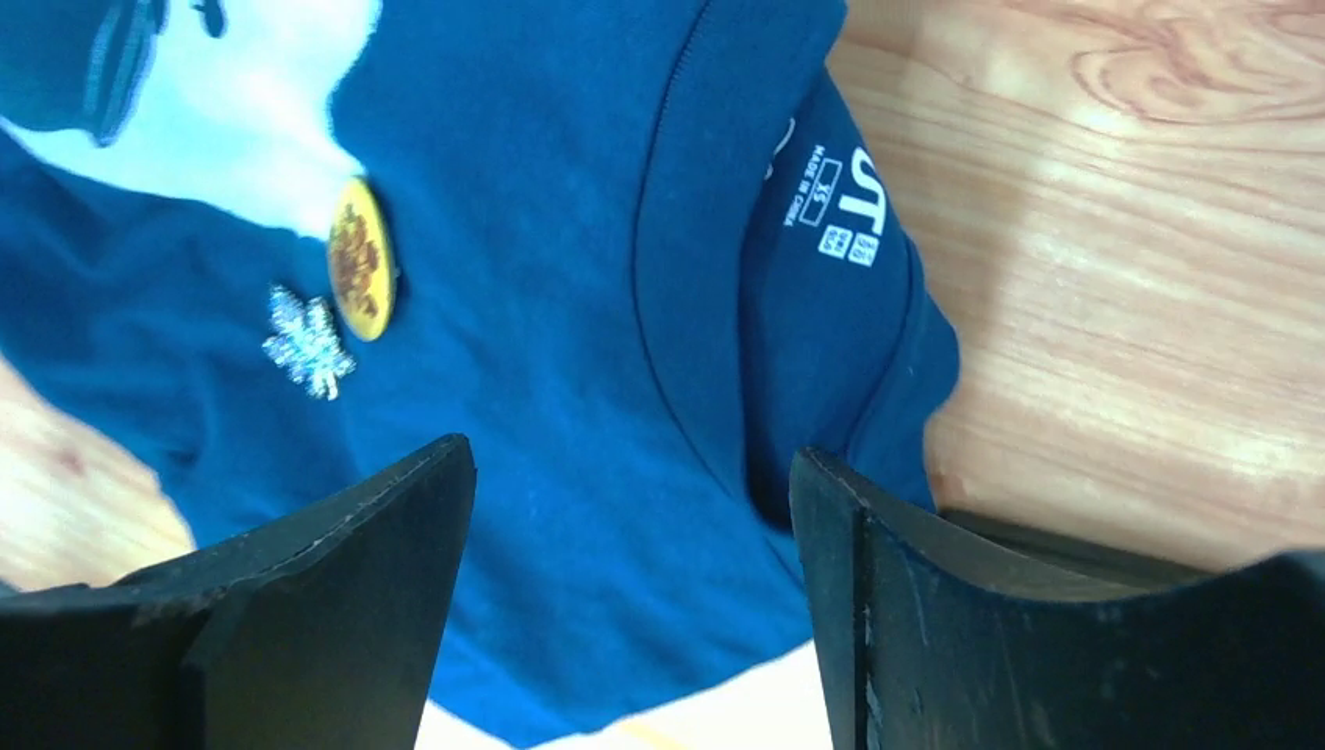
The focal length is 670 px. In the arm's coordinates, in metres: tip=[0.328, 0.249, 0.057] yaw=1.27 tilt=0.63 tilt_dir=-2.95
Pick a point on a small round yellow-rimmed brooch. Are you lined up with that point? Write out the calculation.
Small round yellow-rimmed brooch: at (361, 264)
Where the gripper would land if lowered straight down: (662, 415)
Gap right in the image ≈ -0.084 m
Gap up in the image ≈ 0.035 m
Image right, in the arm's axes = (cos(yaw), sin(yaw)) = (cos(1.27), sin(1.27)) = (0.296, 0.955)
Image up, in the arm's axes = (-sin(yaw), cos(yaw)) = (-0.955, 0.296)
Move = gap right · image right + gap up · image up = -0.084 · (0.296, 0.955) + 0.035 · (-0.955, 0.296) = (-0.058, -0.070) m
New position = tip + move = (0.328, 0.249) + (-0.058, -0.070) = (0.270, 0.179) m
Distance to move = √((-0.058)² + (-0.070)²) = 0.091 m
Lined up (within 0.02 m)? 0.091 ≥ 0.02, so no
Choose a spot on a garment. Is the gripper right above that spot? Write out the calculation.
Garment: at (669, 321)
Where the gripper would land if lowered straight down: (662, 415)
Gap right in the image ≈ 0.004 m
Gap up in the image ≈ 0.026 m
Image right, in the arm's axes = (cos(yaw), sin(yaw)) = (cos(1.27), sin(1.27)) = (0.296, 0.955)
Image up, in the arm's axes = (-sin(yaw), cos(yaw)) = (-0.955, 0.296)
Move = gap right · image right + gap up · image up = 0.004 · (0.296, 0.955) + 0.026 · (-0.955, 0.296) = (-0.024, 0.012) m
New position = tip + move = (0.328, 0.249) + (-0.024, 0.012) = (0.304, 0.261) m
Distance to move = √((-0.024)² + 0.012²) = 0.027 m
Lined up (within 0.02 m)? 0.027 ≥ 0.02, so no
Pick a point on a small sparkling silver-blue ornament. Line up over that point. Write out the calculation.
Small sparkling silver-blue ornament: at (305, 350)
Where the gripper would land if lowered straight down: (662, 415)
Gap right in the image ≈ -0.127 m
Gap up in the image ≈ 0.002 m
Image right, in the arm's axes = (cos(yaw), sin(yaw)) = (cos(1.27), sin(1.27)) = (0.296, 0.955)
Image up, in the arm's axes = (-sin(yaw), cos(yaw)) = (-0.955, 0.296)
Move = gap right · image right + gap up · image up = -0.127 · (0.296, 0.955) + 0.002 · (-0.955, 0.296) = (-0.040, -0.121) m
New position = tip + move = (0.328, 0.249) + (-0.040, -0.121) = (0.288, 0.128) m
Distance to move = √((-0.040)² + (-0.121)²) = 0.127 m
Lined up to begin with (within 0.02 m)? 0.127 ≥ 0.02, so no
